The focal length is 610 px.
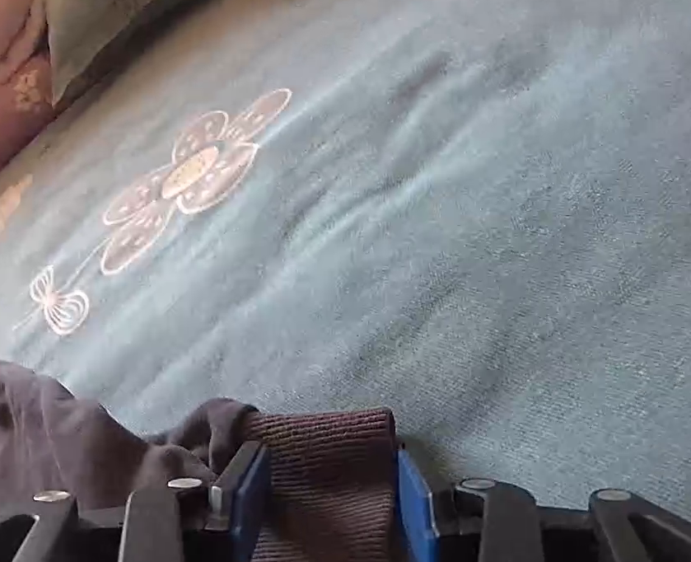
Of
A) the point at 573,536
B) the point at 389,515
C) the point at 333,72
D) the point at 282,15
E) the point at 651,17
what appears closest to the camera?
the point at 573,536

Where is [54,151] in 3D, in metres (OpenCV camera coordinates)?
(-0.342, -0.157, 0.660)

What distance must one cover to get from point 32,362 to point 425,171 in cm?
25.6

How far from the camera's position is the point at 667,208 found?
0.17 metres

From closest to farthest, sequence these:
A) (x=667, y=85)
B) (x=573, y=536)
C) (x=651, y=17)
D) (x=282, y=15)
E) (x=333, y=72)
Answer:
(x=573, y=536)
(x=667, y=85)
(x=651, y=17)
(x=333, y=72)
(x=282, y=15)

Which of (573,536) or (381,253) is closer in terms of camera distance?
(573,536)

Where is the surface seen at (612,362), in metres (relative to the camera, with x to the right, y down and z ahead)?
(0.068, 0.020, 0.146)

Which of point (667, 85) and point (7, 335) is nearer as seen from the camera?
point (667, 85)

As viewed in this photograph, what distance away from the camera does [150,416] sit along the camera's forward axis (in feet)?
0.78

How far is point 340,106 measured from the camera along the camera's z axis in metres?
0.32

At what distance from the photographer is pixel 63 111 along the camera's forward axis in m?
0.81

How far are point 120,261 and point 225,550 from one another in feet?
0.97

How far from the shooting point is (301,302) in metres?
0.23

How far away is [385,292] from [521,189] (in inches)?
2.34

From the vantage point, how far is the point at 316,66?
0.38m

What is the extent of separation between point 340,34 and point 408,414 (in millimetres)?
311

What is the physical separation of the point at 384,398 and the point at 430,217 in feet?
0.24

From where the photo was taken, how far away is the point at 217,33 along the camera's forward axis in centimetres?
58.7

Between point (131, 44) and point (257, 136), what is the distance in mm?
517

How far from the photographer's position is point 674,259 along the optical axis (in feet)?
0.50

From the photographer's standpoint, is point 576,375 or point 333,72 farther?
point 333,72

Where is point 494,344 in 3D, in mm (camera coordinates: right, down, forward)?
(42, 18, 169)

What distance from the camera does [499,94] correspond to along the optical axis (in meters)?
0.25
